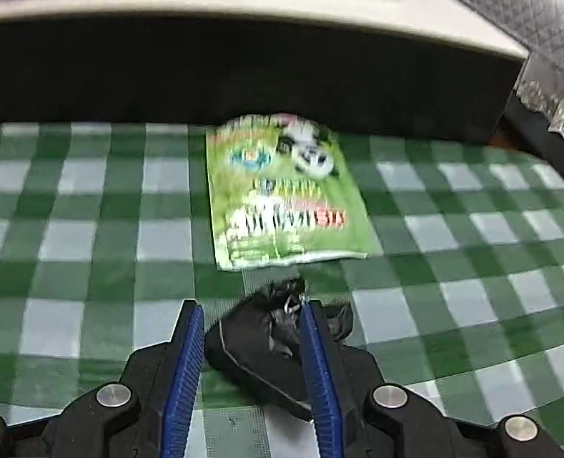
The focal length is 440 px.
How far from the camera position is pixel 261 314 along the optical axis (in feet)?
0.674

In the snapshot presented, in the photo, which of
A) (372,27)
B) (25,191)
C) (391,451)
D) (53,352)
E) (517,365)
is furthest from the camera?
(372,27)

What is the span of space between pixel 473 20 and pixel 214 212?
305 millimetres

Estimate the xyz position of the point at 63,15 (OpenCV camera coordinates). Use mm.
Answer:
(-143, -141, 240)

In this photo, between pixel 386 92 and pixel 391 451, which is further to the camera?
pixel 386 92

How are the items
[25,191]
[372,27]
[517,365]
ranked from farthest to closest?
1. [372,27]
2. [25,191]
3. [517,365]

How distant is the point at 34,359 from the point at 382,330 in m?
0.176

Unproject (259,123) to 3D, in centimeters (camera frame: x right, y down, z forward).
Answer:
(-1.6, -7.6, 30.9)

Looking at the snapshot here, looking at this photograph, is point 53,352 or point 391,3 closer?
point 53,352

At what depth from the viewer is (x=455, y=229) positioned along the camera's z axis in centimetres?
29.3

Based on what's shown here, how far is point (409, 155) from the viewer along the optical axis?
0.346 m

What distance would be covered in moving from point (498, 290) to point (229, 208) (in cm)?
17.8

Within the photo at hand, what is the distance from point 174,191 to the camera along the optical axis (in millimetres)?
277

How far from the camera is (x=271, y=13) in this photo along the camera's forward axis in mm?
266

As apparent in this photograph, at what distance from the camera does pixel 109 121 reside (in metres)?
0.304

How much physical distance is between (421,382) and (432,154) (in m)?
0.210

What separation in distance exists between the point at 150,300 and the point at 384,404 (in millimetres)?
165

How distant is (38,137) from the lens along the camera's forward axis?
11.34 inches

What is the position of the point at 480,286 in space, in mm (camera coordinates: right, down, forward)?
(125, 38, 257)

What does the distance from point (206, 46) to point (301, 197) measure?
0.120 meters

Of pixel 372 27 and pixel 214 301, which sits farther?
pixel 372 27

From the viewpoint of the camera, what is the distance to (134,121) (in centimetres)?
30.8

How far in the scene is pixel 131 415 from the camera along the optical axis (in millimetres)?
71
